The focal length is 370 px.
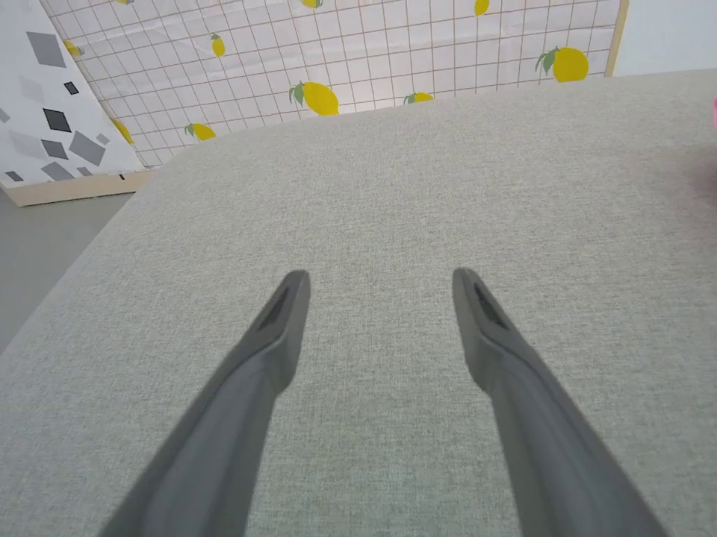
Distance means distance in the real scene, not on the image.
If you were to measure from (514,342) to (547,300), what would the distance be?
0.126 m

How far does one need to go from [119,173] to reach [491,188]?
1190mm

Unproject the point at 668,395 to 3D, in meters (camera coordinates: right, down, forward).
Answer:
(0.132, 0.054, 0.151)

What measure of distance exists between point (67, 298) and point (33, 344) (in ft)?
0.134

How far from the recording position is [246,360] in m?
0.076

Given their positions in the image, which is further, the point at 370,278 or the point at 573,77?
the point at 573,77

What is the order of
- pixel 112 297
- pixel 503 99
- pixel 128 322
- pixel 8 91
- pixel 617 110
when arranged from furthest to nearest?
pixel 8 91
pixel 503 99
pixel 617 110
pixel 112 297
pixel 128 322

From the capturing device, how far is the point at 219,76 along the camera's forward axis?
0.868 m

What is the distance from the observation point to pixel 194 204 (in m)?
0.332

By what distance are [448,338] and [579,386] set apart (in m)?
0.061

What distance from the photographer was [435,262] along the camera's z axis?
22.0 cm

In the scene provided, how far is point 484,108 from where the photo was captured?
358 millimetres

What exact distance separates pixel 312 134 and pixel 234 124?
2.226ft

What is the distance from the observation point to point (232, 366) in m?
0.074

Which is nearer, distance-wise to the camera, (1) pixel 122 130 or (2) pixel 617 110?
(2) pixel 617 110

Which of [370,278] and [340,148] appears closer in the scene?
[370,278]

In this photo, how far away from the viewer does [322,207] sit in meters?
0.280

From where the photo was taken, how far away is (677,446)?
139mm

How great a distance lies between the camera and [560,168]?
25.5 cm

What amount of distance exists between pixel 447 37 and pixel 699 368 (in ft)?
2.723

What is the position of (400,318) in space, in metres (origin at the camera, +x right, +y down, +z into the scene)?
(0.023, 0.027, 0.200)

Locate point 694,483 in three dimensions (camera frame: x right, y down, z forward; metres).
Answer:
(0.127, 0.082, 0.132)

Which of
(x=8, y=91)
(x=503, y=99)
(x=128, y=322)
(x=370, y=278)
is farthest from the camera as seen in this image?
(x=8, y=91)
